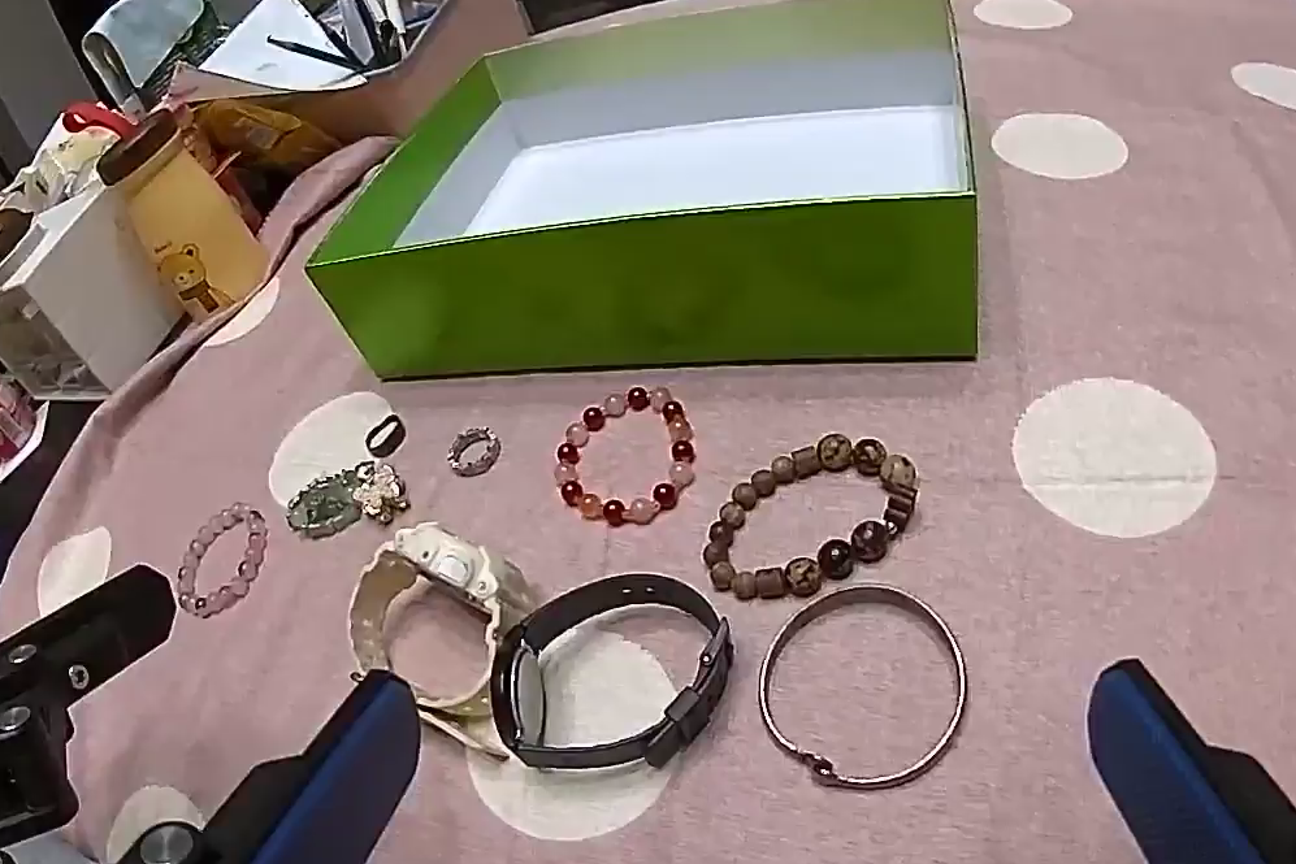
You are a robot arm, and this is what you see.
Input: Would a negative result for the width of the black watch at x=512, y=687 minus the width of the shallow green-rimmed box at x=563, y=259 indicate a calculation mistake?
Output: no
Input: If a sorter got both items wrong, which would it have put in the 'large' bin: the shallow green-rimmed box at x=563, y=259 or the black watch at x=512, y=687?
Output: the black watch
